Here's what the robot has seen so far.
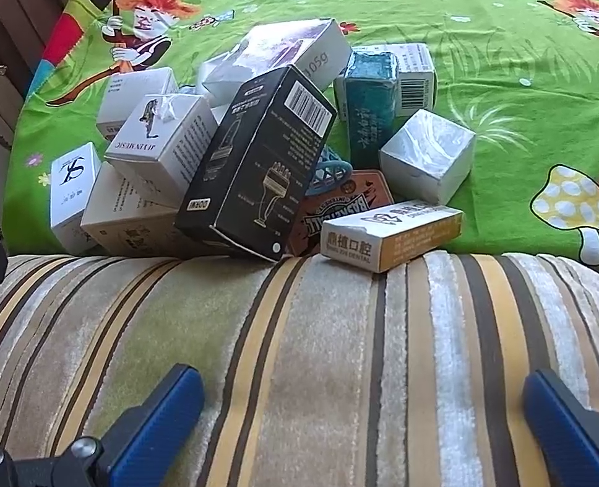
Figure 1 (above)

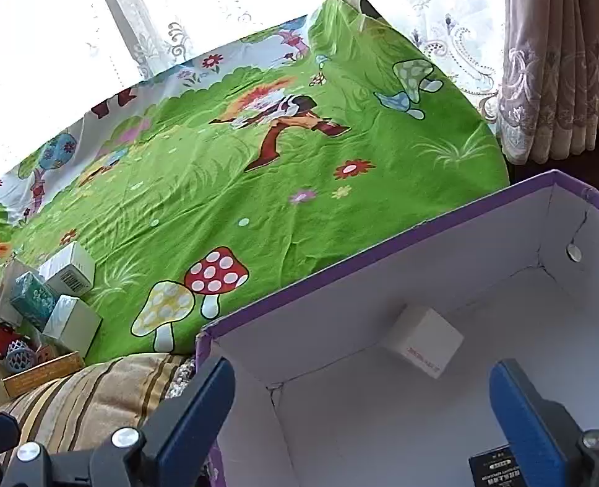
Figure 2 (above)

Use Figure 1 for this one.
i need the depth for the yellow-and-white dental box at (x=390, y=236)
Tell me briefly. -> 140 mm.
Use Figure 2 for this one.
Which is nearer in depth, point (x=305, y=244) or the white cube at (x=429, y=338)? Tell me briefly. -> The white cube at (x=429, y=338) is in front.
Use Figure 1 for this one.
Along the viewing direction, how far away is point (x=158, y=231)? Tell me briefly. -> Point (x=158, y=231) sits about 200 mm away.
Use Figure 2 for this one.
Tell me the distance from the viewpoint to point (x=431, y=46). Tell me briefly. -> Approximately 867 mm.
